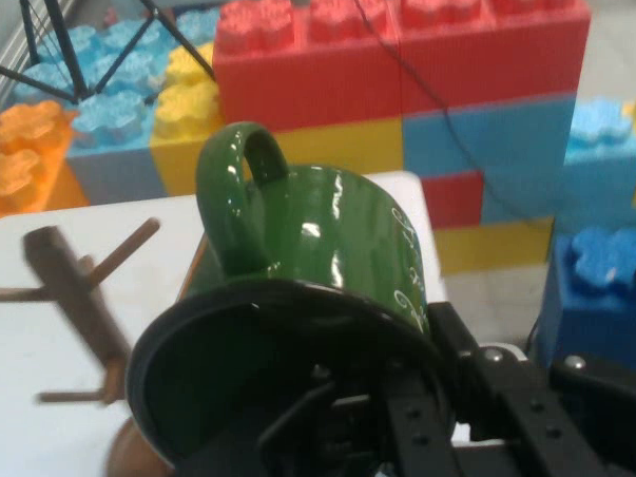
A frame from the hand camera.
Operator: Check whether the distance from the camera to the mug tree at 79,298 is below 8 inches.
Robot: No.
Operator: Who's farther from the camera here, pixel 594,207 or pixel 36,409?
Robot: Pixel 594,207.
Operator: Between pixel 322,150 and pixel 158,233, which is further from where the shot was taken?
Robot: Pixel 322,150.
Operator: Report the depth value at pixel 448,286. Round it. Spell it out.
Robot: Fifty-six inches.
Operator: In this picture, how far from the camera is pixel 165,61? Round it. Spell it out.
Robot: Fifty-two inches.
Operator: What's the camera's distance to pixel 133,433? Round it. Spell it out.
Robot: Twenty-four inches.
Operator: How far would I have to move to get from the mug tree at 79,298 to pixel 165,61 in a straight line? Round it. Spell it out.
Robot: Forty inches.
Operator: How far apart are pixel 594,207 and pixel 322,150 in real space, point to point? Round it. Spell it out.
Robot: Twenty-two inches.
